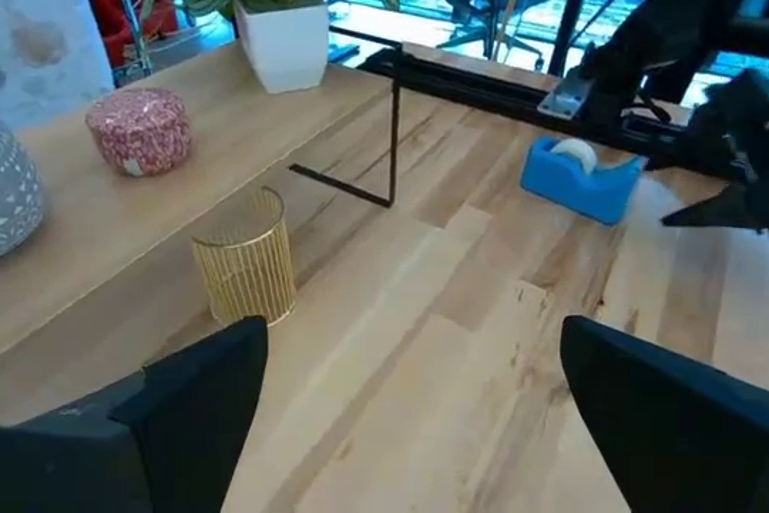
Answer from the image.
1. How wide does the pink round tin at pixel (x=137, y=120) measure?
Around 2.4 inches.
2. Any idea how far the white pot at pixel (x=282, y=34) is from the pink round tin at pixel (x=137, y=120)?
Around 5.6 inches.
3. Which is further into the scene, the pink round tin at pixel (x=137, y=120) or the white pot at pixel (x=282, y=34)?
The white pot.
